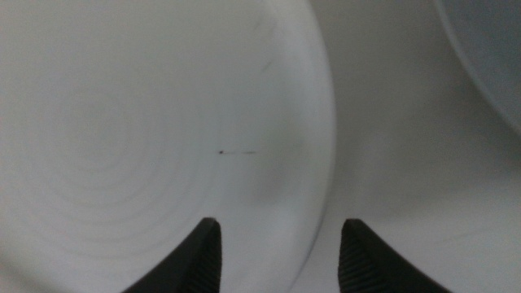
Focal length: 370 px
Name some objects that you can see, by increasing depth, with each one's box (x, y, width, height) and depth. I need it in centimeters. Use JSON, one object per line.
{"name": "white plate", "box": [436, 0, 85, 134], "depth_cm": 12.6}
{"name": "white plate", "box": [0, 0, 335, 293], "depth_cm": 15.6}

